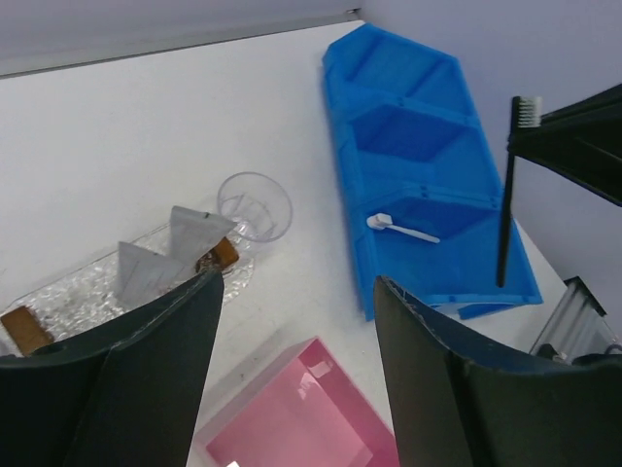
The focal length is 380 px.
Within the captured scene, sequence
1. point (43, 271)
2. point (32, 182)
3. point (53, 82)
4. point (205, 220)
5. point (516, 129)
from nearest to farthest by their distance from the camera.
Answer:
point (516, 129), point (205, 220), point (43, 271), point (32, 182), point (53, 82)

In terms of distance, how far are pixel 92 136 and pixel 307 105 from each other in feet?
1.08

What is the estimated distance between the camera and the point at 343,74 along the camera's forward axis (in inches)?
24.37

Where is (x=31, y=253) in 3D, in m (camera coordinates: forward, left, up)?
(0.377, 0.277, -0.016)

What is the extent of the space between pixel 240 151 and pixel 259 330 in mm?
250

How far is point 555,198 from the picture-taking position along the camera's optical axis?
2.400ft

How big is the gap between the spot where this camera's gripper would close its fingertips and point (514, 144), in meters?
0.18

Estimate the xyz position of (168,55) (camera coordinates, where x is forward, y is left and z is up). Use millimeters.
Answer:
(549, 203, 263)

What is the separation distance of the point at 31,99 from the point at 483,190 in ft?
2.07

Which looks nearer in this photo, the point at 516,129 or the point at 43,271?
the point at 516,129

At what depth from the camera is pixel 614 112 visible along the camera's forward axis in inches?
8.33

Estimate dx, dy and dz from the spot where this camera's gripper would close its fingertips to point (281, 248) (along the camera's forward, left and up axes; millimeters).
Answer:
(356, 31, 3)

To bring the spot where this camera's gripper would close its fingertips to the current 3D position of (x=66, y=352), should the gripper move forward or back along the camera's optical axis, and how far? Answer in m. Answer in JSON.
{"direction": "back", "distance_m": 0.078}

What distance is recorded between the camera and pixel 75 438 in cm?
6.2

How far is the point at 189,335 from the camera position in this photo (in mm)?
112

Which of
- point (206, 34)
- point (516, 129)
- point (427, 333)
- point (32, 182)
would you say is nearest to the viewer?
point (427, 333)

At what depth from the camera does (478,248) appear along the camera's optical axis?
1.962 ft

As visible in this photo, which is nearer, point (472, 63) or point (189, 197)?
point (189, 197)

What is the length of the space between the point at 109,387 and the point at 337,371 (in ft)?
1.18

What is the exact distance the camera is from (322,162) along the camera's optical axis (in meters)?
0.60

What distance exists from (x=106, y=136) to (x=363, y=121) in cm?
35.3

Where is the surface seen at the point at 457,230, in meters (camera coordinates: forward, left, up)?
(0.614, -0.239, 0.013)

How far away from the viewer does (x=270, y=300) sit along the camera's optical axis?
1.544 feet

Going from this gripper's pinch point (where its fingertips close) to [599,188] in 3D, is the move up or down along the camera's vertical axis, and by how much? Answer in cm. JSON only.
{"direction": "up", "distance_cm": 4.8}

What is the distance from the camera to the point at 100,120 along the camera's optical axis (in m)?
0.47

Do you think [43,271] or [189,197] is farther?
[189,197]

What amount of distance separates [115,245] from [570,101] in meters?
0.74
